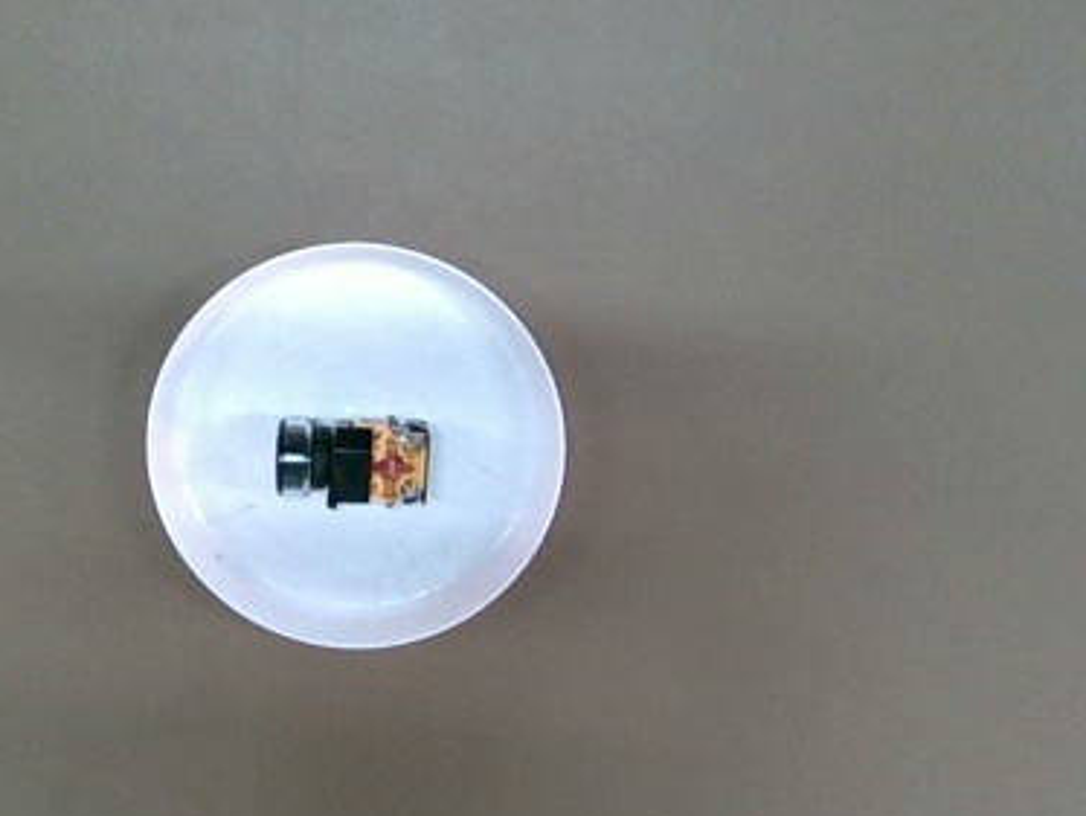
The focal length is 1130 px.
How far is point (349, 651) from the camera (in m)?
0.536
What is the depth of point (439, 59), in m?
0.470
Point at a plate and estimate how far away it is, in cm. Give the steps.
Pixel: (329, 329)
Edge pixels: (211, 299), (502, 591)
Size in pixels = √((502 − 211)² + (591 − 299)²) = 412 px
Actual size ≈ 18.3 cm
Distance = focal length × actual size / size in pixels = 1130 × 18.3 / 412 = 50.2 cm
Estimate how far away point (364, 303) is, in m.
0.491
